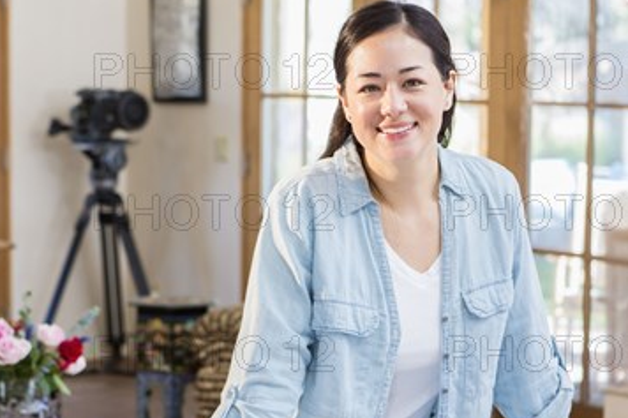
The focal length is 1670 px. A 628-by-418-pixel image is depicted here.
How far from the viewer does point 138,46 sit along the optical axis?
28.6ft

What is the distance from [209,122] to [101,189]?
651mm

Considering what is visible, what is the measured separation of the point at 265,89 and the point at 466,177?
563 centimetres

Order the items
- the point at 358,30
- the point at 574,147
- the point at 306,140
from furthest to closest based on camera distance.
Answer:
1. the point at 306,140
2. the point at 574,147
3. the point at 358,30

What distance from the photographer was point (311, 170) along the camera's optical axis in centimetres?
228

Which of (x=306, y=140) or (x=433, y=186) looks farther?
(x=306, y=140)

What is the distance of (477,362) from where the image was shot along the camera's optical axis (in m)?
2.28

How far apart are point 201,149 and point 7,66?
1075 mm

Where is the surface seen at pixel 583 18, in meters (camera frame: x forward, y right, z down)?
(6.37, 1.02, -0.72)

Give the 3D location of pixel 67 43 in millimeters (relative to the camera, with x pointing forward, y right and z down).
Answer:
(8576, -1267, -854)

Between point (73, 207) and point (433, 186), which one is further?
point (73, 207)

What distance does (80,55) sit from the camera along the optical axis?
862 centimetres

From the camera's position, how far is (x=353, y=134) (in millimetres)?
2341

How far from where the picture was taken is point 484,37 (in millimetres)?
6774

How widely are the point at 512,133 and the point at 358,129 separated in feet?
14.9

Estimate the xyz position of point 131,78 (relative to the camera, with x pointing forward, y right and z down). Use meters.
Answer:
(8.78, -0.96, -0.69)

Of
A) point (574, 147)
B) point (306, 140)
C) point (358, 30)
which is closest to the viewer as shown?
point (358, 30)

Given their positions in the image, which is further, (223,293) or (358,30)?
(223,293)

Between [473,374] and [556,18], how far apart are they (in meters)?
4.36

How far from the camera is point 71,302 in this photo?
28.6ft

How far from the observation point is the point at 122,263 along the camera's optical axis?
8829mm

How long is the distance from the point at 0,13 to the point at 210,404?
3.31 meters

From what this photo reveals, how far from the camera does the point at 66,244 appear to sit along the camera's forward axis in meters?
8.66
